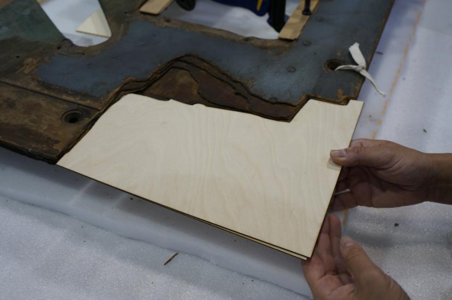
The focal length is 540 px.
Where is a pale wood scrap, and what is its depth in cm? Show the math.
Pixel: (223, 164)
Edge pixels: (77, 144), (334, 179)
Size in the image = sqrt((334 - 77)**2 + (179 - 144)**2) = 259 px
True size ~ 30.0 cm
Depth = focal length * true size / size in the image = 540 * 30.0 / 259 = 62.5 cm
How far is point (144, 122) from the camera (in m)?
0.660
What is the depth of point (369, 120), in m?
0.787
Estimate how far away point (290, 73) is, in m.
0.710
